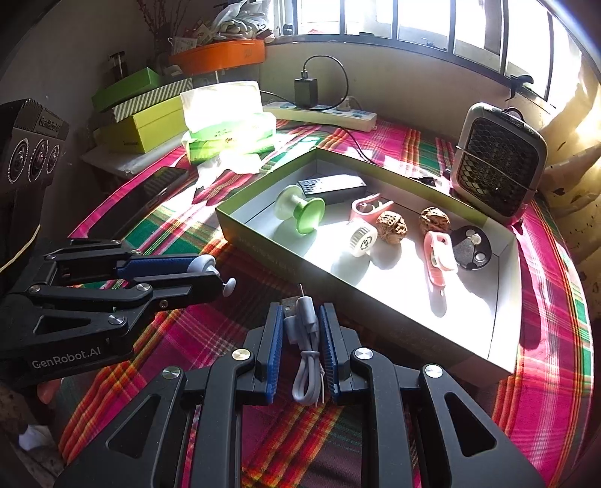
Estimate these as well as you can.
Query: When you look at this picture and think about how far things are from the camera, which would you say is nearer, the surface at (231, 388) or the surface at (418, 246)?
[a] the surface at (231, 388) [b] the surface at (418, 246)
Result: a
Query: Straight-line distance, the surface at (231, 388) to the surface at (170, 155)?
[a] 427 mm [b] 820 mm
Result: a
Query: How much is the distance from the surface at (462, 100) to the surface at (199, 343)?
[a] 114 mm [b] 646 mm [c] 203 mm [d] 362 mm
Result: b
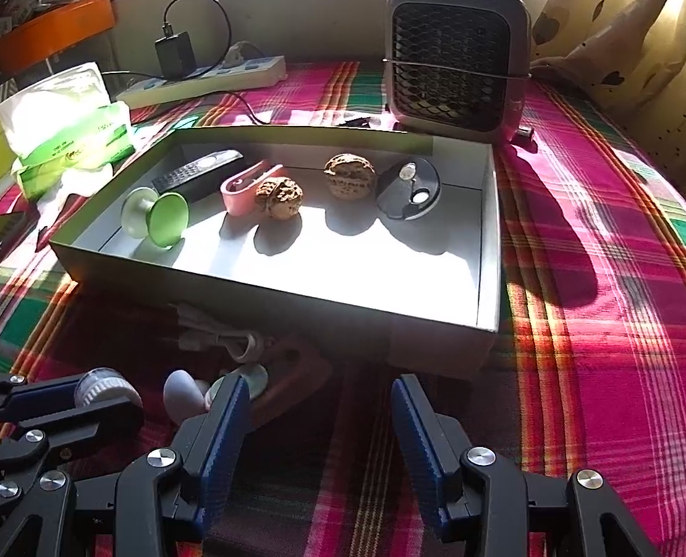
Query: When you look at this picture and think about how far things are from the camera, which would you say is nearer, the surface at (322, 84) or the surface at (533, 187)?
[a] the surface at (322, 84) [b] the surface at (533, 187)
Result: b
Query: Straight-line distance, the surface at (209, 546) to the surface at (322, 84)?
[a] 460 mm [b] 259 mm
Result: a
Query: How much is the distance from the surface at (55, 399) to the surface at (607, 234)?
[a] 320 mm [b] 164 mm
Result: a
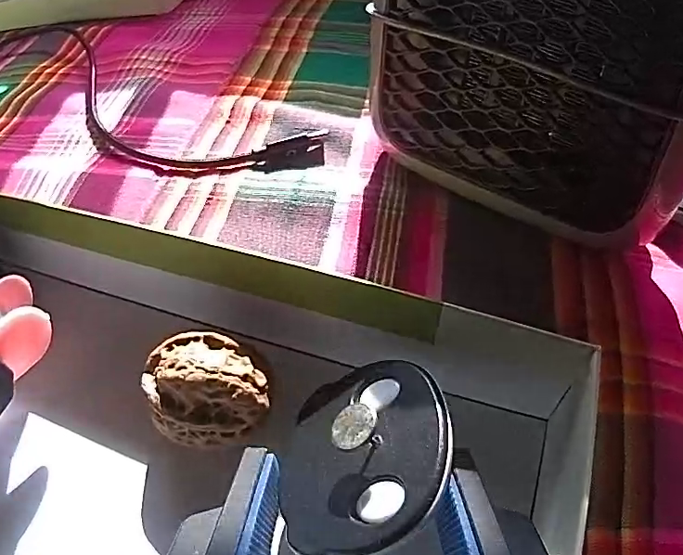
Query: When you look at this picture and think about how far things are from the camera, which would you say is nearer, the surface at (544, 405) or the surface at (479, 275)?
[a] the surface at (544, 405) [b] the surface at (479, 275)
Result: a
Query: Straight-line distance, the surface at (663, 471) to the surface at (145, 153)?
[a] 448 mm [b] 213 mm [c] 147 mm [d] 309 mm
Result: b
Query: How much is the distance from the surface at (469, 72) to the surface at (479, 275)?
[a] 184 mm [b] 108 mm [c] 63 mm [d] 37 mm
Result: c
